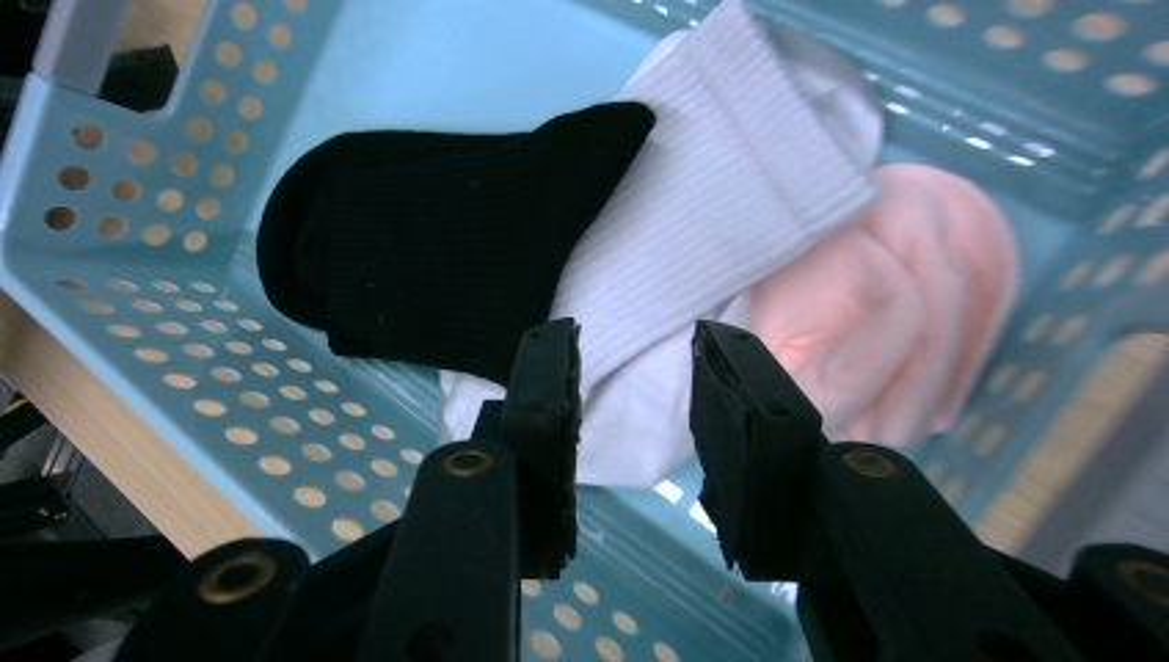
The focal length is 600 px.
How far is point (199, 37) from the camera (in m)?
0.208
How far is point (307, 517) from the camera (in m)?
0.160
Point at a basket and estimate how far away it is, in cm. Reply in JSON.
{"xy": [1021, 84], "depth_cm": 15.9}
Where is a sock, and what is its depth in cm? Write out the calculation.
Pixel: (423, 252)
Edges: (449, 135), (478, 373)
Size in the image = √((478 - 449)² + (373 - 135)²) = 240 px
Real size ≈ 8.6 cm
Distance from the camera = focal length · real size / size in the image = 600 · 8.6 / 240 = 21.5 cm
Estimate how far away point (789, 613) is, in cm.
19.1
